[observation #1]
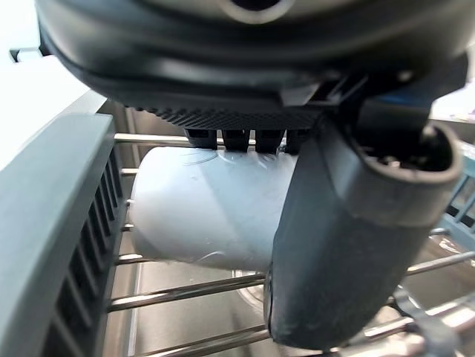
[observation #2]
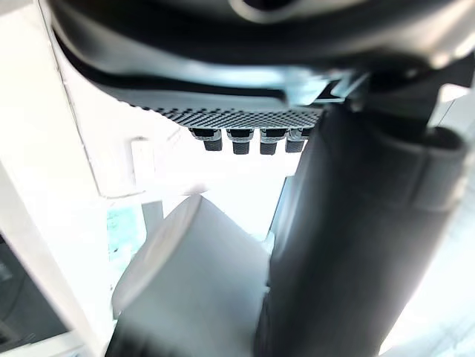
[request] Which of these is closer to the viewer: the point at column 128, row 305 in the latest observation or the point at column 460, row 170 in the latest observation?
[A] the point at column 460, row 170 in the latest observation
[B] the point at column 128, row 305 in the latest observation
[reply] [A] the point at column 460, row 170 in the latest observation
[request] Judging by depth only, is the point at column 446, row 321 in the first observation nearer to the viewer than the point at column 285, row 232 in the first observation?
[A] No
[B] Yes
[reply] [A] No
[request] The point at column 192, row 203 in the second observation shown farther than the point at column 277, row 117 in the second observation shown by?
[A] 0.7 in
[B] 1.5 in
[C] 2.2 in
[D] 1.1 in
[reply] [C] 2.2 in
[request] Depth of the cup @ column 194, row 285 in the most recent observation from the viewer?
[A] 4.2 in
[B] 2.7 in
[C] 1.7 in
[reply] [A] 4.2 in
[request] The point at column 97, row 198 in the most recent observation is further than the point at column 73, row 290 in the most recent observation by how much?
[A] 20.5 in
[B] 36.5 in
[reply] [A] 20.5 in
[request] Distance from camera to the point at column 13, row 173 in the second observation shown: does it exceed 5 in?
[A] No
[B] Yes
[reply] [B] Yes
